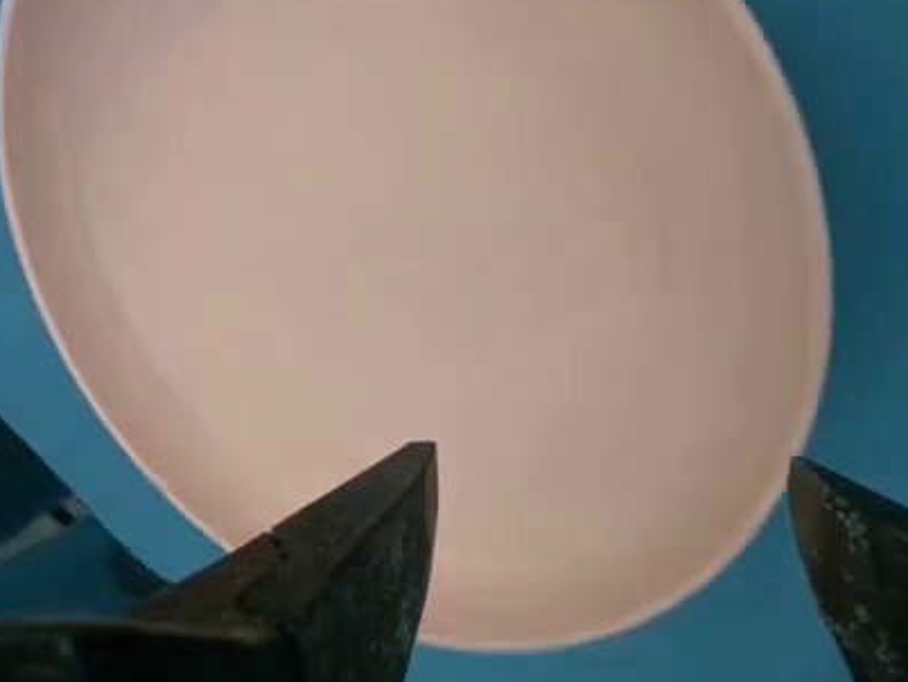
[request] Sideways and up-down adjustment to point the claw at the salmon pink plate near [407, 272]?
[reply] 0.042 m to the left and 0.007 m up
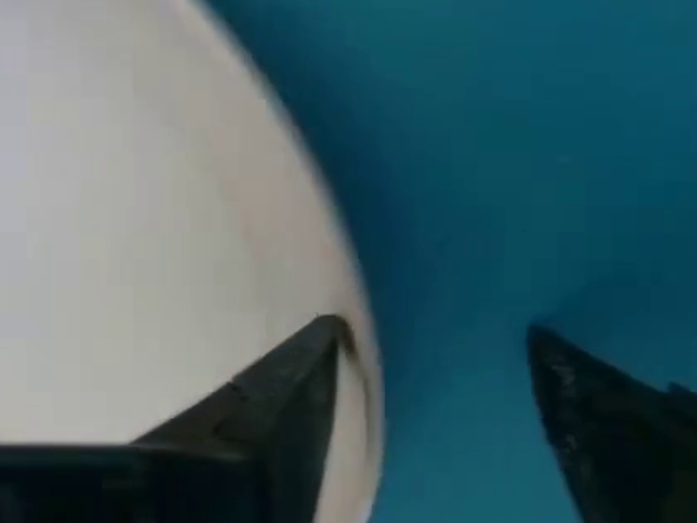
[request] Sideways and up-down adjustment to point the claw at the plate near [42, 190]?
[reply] 0.084 m to the left and 0.025 m up
